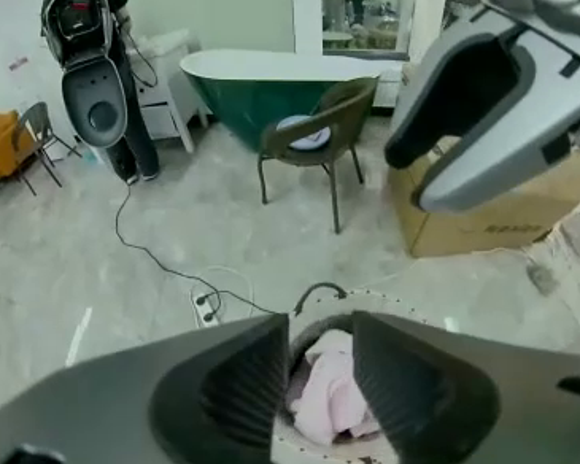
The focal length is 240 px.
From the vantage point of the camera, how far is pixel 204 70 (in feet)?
4.189

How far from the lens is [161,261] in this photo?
1218 millimetres

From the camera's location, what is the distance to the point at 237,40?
1.589m

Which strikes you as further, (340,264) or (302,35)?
(302,35)

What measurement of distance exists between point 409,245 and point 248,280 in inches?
30.63

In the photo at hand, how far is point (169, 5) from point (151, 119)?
1002mm

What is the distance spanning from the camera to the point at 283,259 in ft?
3.785

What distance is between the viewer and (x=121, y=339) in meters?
0.984

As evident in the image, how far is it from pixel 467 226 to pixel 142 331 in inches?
58.74

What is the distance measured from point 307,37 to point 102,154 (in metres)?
1.904

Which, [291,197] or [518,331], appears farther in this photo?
[291,197]

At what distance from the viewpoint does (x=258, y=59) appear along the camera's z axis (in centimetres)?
143.1

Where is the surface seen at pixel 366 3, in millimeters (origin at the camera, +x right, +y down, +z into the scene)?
(564, -1813, 1328)

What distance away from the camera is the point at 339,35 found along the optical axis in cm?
157.2

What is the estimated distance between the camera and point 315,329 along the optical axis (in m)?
0.561

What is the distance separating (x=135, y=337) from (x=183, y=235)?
1.869 ft

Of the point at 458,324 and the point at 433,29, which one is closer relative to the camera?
the point at 458,324

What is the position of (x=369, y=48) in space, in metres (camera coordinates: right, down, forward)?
(0.664, -1.598, 1.636)

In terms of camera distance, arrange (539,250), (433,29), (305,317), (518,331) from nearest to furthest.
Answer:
(305,317) → (518,331) → (539,250) → (433,29)

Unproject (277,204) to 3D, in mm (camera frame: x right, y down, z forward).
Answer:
(-74, -158, 1364)

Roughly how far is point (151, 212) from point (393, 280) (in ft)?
4.755

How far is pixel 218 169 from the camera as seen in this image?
1615mm

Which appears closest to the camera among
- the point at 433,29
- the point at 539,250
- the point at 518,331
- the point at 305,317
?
the point at 305,317
